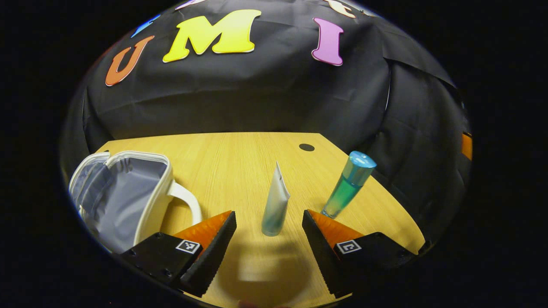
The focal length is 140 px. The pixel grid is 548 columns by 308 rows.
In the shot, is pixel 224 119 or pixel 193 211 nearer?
pixel 193 211

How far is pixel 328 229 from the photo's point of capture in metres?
0.095

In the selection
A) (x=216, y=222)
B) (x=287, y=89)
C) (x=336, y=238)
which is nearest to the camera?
(x=336, y=238)

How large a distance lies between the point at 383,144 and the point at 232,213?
68.4cm

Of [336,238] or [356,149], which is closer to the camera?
[336,238]

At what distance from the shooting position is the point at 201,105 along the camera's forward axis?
40.7 cm

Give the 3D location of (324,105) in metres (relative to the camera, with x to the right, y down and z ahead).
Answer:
(0.214, -0.231, 0.523)

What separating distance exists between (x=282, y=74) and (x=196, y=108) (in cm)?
32.9

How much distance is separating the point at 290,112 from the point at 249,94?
0.579 ft

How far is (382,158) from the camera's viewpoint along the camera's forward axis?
529 millimetres

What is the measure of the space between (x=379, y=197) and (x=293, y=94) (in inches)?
18.37

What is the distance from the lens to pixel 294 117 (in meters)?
0.526

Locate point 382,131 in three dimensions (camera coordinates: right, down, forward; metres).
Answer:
(0.504, -0.121, 0.486)

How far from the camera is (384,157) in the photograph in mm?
521

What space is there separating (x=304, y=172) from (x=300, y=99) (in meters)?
0.329

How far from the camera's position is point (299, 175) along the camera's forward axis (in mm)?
313

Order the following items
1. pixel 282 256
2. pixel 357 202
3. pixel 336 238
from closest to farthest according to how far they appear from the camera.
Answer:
pixel 336 238 < pixel 282 256 < pixel 357 202

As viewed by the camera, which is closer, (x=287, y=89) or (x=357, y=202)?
(x=357, y=202)

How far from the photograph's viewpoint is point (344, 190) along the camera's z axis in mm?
154

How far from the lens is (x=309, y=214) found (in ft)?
0.421

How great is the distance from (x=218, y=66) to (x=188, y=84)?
0.124 m

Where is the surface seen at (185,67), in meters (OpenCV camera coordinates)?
(-0.299, -0.340, 0.308)

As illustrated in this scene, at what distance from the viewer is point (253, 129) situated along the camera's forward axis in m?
0.520
